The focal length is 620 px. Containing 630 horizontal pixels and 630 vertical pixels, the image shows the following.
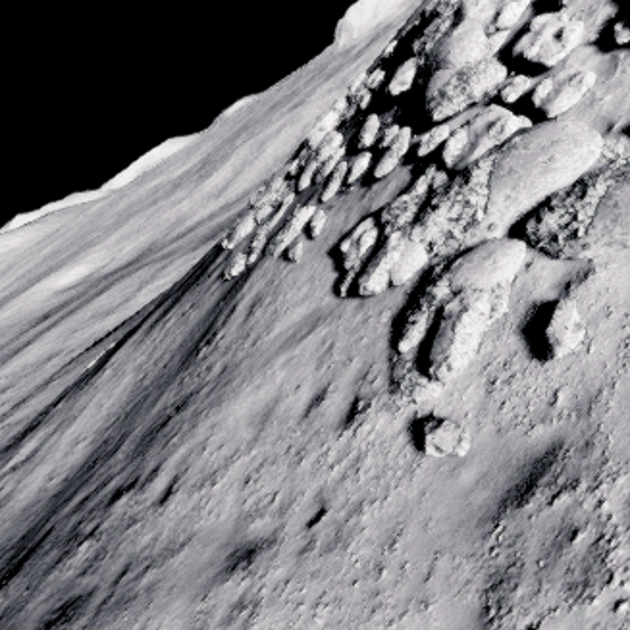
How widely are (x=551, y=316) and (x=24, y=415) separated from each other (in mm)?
38029

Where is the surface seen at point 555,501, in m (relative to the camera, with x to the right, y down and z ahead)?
(2.06, 1.60, 4.87)

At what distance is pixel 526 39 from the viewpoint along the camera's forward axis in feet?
32.2

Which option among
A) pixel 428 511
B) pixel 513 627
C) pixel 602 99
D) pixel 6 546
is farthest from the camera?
pixel 6 546

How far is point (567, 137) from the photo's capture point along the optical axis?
292 inches

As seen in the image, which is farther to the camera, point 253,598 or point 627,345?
point 253,598

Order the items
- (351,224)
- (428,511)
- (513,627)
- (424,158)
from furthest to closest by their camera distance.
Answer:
(351,224) → (424,158) → (428,511) → (513,627)

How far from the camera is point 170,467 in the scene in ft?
36.5

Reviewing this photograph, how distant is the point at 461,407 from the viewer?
6.58m

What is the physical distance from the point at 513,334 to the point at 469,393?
0.84 metres

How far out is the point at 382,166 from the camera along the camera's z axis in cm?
1173

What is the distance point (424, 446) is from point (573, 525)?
2.10 metres

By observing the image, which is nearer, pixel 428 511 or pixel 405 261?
pixel 428 511

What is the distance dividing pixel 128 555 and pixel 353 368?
480cm

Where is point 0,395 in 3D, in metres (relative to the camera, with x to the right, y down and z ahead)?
(-36.05, 10.06, 81.70)

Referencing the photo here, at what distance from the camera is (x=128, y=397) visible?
18.0 m

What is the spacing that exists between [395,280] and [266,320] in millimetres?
4108

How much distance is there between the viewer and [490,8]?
11.2 m

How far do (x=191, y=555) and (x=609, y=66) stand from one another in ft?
29.2

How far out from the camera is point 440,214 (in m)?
8.60

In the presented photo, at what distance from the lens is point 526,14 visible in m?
11.0

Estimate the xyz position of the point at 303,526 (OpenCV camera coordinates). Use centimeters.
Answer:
(-9, 252, 730)

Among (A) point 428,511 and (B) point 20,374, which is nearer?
(A) point 428,511
